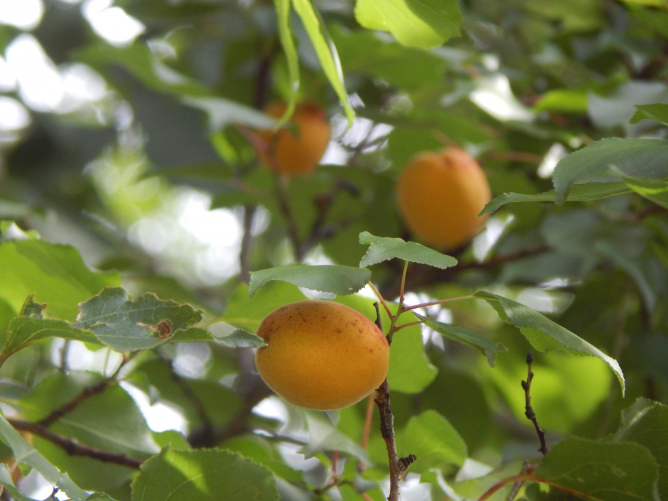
Taking depth into account, the ripe orange apricot at x=321, y=355 and the green leaf at x=546, y=331 are 70 mm apart.
Comparing the brown branch at x=74, y=445 and the green leaf at x=546, y=331, the more distant object is the brown branch.
The photo places the ripe orange apricot at x=321, y=355 at a depth of 337 mm.
A straight line from the brown branch at x=74, y=445 to the point at x=339, y=369 would be 137 mm long.
The distance between the lens and the point at x=652, y=145 is 339 mm.
The point at x=28, y=265 and the point at x=652, y=145 are 237 mm apart.
The point at x=324, y=386 is at a depth of 338 mm.
